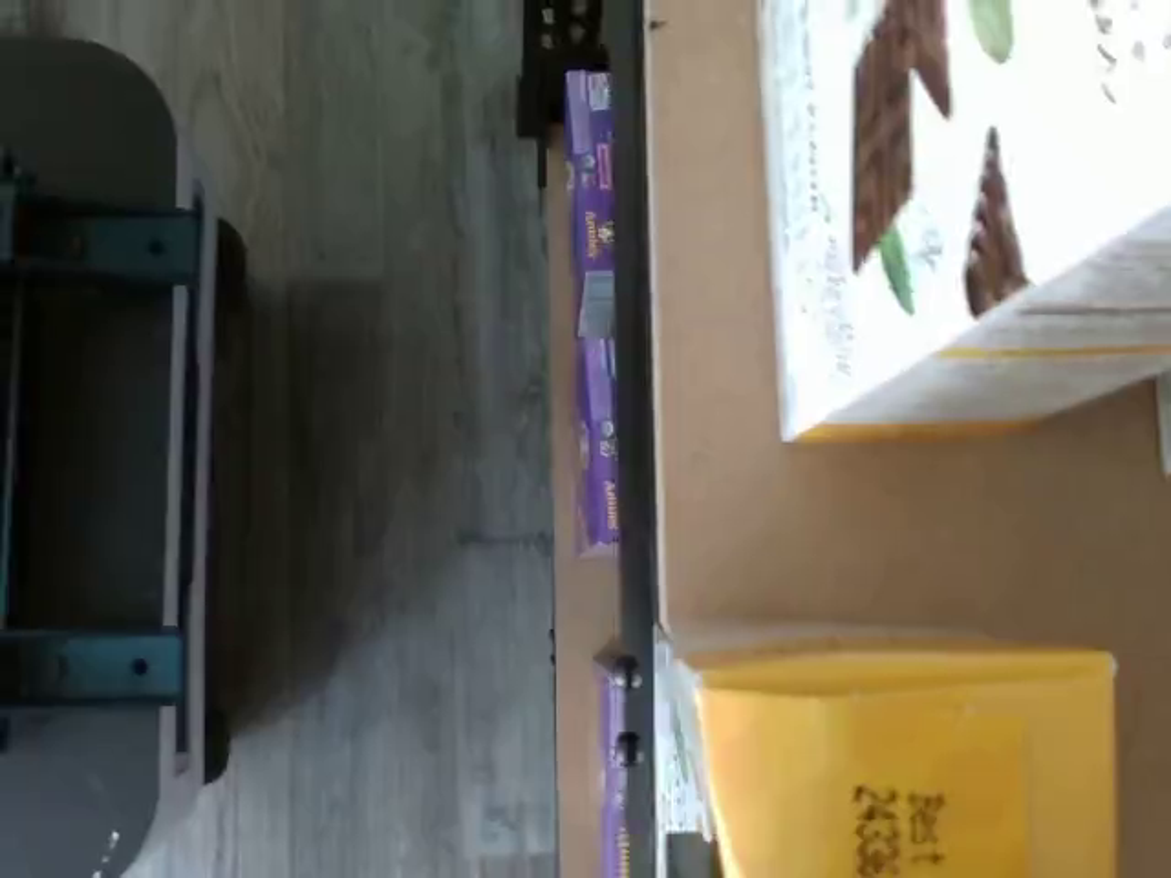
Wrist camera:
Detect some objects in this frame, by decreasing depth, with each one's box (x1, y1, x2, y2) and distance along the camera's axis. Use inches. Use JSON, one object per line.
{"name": "purple box", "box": [565, 71, 615, 338], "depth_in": 29.4}
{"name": "purple box", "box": [576, 338, 620, 554], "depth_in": 28.6}
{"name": "purple box", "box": [596, 666, 629, 878], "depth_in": 27.1}
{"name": "white food box", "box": [761, 0, 1171, 441], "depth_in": 5.9}

